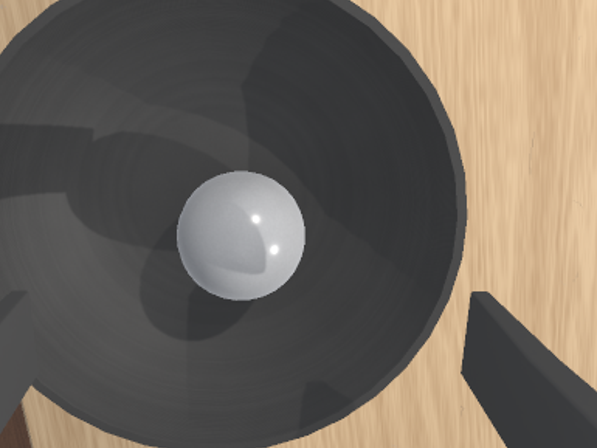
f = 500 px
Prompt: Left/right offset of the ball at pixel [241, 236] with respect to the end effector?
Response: left by 0.3 centimeters

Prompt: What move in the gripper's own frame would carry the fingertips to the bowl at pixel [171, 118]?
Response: left by 2.9 centimeters, then up by 4.0 centimeters, then forward by 7.4 centimeters

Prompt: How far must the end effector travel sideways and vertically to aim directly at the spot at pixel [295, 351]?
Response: right by 1.6 centimeters, then down by 4.3 centimeters

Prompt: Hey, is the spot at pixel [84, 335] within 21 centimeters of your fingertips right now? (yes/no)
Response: yes

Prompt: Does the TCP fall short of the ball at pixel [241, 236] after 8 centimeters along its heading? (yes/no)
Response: no

